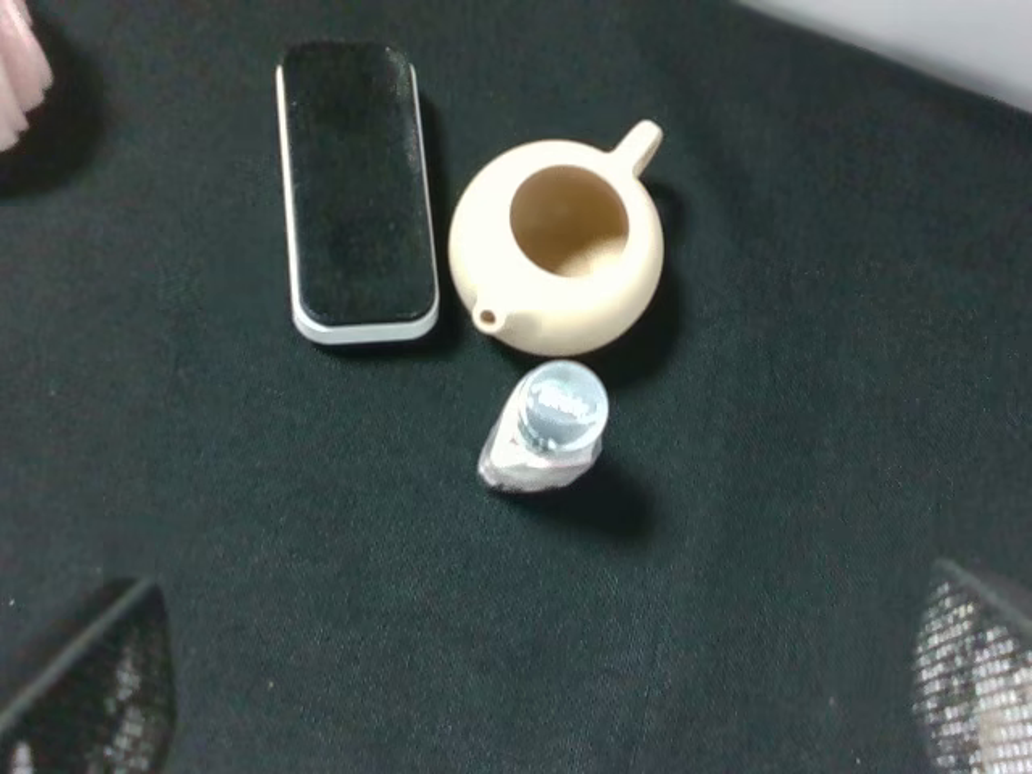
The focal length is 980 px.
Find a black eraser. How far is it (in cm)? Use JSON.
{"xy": [357, 192], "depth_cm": 40.6}
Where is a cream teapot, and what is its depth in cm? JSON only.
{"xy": [560, 245], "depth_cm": 40.4}
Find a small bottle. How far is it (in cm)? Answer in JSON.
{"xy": [549, 423], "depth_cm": 33.6}
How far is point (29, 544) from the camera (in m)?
0.373
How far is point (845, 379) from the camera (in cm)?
45.1
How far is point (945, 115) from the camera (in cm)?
50.2
